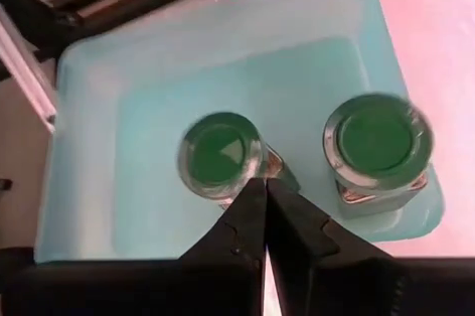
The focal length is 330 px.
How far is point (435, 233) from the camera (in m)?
0.218
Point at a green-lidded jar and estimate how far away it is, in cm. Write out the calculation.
Location: (378, 138)
Edges: (331, 167), (432, 135)
Span in pixels = sqrt((432 - 331)^2 + (167 - 135)^2) = 106 px
Real span ≈ 4.4 cm
Depth = focal length * real span / span in pixels = 330 * 4.4 / 106 = 13.7 cm
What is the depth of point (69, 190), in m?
0.299
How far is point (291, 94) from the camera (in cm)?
28.3
